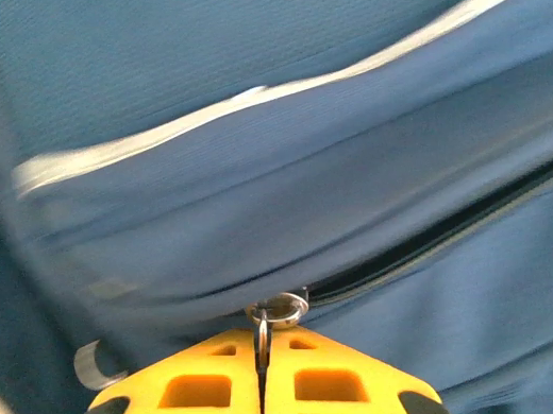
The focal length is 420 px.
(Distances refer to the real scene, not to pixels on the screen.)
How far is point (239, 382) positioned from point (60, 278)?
0.06 meters

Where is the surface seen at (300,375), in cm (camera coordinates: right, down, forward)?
(0.4, 2.9, 7.1)

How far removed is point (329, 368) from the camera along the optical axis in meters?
0.07

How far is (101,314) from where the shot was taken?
99 millimetres

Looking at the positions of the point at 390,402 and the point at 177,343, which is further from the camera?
the point at 177,343

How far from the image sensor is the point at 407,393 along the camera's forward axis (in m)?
0.06

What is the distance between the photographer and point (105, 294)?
3.85 inches

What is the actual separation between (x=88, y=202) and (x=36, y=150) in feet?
0.06

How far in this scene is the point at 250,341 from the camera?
0.08 meters

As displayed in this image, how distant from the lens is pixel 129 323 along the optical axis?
99mm

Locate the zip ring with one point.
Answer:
[278, 312]

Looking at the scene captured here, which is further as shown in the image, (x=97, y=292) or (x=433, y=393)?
(x=97, y=292)

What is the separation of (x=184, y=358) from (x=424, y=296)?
2.66 inches

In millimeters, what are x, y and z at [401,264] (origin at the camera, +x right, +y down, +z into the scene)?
(31, 15, 107)

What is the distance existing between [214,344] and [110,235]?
0.04 m

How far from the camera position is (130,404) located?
0.06m

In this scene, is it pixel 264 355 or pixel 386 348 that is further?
pixel 386 348

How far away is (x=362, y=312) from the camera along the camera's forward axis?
11.0cm

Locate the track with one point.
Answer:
(452, 230)
